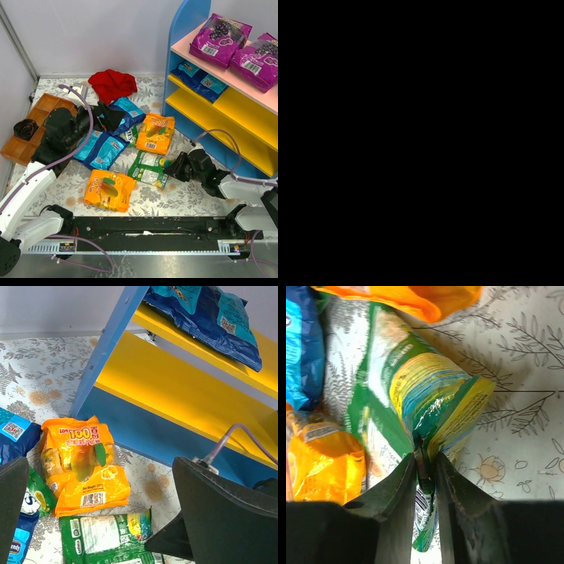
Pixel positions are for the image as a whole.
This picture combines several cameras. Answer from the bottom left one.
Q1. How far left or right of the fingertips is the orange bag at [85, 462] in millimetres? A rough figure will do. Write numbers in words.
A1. thirty-two millimetres to the left

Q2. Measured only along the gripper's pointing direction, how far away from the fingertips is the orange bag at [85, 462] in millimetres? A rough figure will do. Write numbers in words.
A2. one hundred forty-five millimetres

